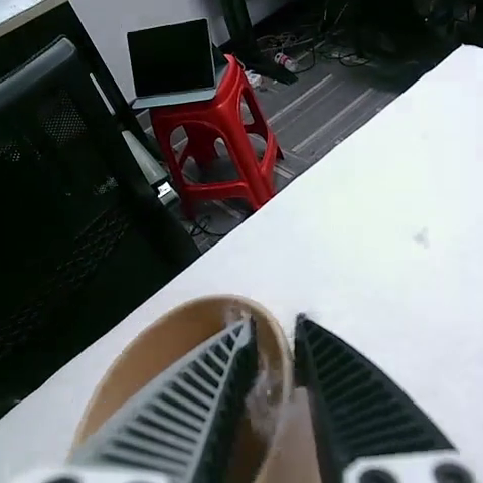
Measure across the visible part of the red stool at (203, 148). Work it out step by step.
Physical span: about 27.8 cm
Endpoints: (168, 163), (265, 123)
Apparent span = sqrt((265 - 168)^2 + (163 - 123)^2) = 105 px
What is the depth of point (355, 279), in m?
0.36
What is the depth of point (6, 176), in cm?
45.2
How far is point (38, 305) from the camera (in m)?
0.58
